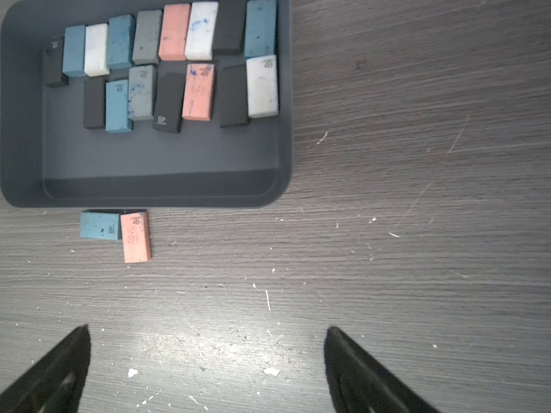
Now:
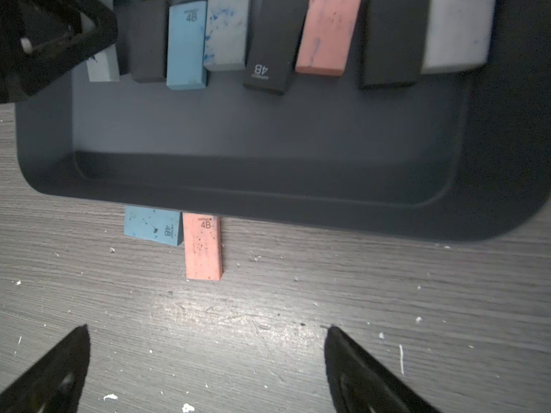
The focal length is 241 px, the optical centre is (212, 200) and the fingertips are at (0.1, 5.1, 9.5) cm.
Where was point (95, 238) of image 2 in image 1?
[59, 243]
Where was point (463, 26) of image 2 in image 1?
[264, 92]
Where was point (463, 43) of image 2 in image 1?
[265, 101]
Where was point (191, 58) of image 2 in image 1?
[120, 113]
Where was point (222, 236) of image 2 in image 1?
[149, 230]
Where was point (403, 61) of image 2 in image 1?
[238, 111]
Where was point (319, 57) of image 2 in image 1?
[193, 110]
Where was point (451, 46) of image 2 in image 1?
[259, 102]
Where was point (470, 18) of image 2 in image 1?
[266, 88]
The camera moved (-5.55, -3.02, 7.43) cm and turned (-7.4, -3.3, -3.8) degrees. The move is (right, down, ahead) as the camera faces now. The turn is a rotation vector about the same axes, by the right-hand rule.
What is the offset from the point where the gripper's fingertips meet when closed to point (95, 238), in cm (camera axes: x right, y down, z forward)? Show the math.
Same point in image 1: (59, 243)
Lens distortion: small
Without the rotation = (59, 243) rotated by (7.4, 3.3, 3.8) degrees = (78, 201)
Disparity in y = 201 - 238 = -37 px
Pixels from centre = 201 - 200 = 1 px
Depth = (focal length · move down - pixels from centre · move ahead) / disparity = (241 · (-3.02) - 1 · 7.43) / (-37) = (-727.82 - 7.43) / (-37) = -735.25 / (-37) = 19.9 cm
Right of the camera ≈ -9.6 cm
Down from the camera ≈ 2.9 cm
Offset = (right, down, depth) - fingertips = (-9.6, 2.9, 19.9) - (0.1, 5.1, 9.5) = (-9.7, -2.2, 10.4) cm
Is that point where the fingertips would close? no
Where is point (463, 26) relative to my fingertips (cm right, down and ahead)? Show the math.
Same point in image 1: (264, 92)
Lens distortion: small
Without the rotation = (264, 92) rotated by (7.4, 3.3, 3.8) degrees = (292, 55)
Disparity in x = 292 - 463 = -171 px
Pixels from centre = 292 - 212 = 80 px
Depth = (focal length · move right - pixels from centre · move ahead) / disparity = (241 · (-5.55) - 80 · 7.43) / (-171) = (-1337.55 - 594.4) / (-171) = -1931.95 / (-171) = 11.3 cm
Right of the camera ≈ 11.8 cm
Down from the camera ≈ -7.6 cm
Offset = (right, down, depth) - fingertips = (11.8, -7.6, 11.3) - (0.1, 5.1, 9.5) = (11.7, -12.7, 1.8) cm
Is that point where the fingertips would close? no
